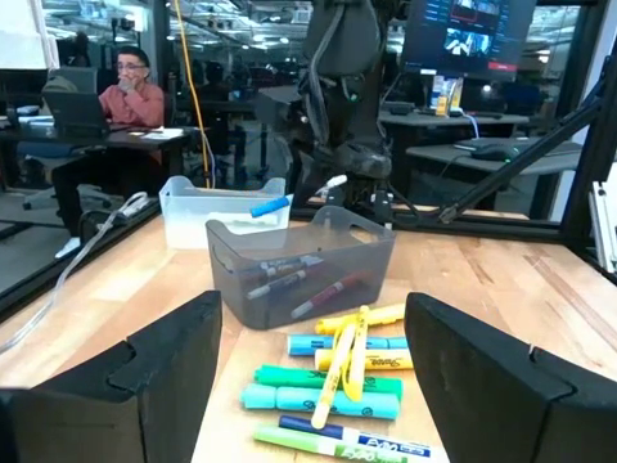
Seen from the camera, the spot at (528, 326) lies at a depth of 0.479 meters.
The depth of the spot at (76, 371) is 0.060 meters.
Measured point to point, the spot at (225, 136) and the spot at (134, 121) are 1.096 meters apart.
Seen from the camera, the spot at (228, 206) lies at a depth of 0.606 meters.
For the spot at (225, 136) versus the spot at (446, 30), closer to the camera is the spot at (446, 30).
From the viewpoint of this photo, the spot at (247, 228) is 0.608 meters away.
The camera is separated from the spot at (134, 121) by 2.388 meters.
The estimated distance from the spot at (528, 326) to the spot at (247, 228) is 0.375 meters.
